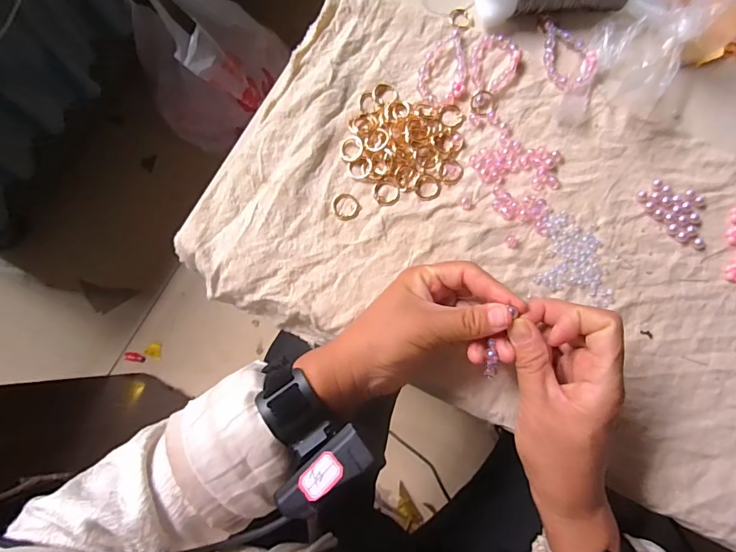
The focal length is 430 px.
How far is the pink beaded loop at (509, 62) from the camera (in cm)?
39.3
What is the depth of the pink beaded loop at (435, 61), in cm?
39.1
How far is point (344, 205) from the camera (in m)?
0.37
